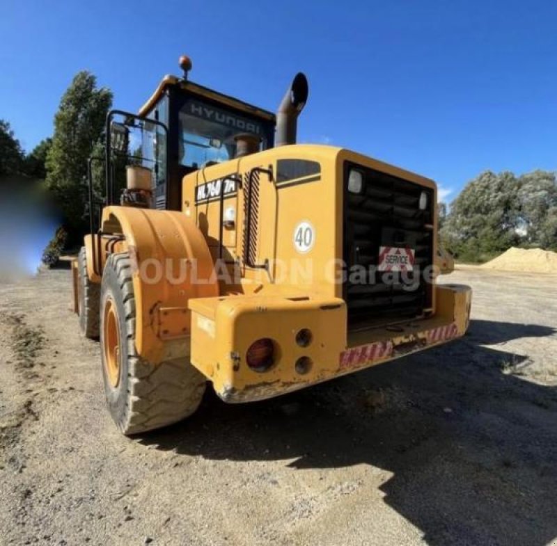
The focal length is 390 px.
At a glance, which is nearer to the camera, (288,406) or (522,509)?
(522,509)

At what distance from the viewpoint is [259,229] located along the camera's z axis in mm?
3039

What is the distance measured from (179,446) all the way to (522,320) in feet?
26.1

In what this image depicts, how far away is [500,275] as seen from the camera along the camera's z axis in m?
21.9

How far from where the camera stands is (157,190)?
177 inches

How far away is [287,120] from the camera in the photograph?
11.5 feet

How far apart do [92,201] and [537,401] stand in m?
5.03

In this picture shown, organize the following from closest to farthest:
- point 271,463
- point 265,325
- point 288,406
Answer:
point 265,325, point 271,463, point 288,406

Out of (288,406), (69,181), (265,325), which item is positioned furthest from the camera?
(69,181)

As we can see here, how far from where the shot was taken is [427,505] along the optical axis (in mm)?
2301

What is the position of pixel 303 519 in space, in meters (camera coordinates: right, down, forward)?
(0.14, 1.38, 2.16)

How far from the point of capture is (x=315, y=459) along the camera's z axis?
2.76 m

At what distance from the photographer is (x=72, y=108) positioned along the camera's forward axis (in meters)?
22.1

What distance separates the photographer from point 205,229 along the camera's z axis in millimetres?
3672

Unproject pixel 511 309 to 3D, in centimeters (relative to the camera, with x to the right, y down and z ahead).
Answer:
(585, 91, 970)

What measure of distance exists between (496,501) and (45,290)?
10.9m

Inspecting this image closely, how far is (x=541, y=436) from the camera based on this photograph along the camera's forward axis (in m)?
3.18

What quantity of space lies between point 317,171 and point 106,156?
84.0 inches

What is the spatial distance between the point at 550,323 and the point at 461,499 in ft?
24.1

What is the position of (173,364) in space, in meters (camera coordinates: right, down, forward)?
(-0.74, 0.65, 2.73)

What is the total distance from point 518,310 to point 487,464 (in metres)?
8.14

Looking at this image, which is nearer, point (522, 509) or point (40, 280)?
point (522, 509)
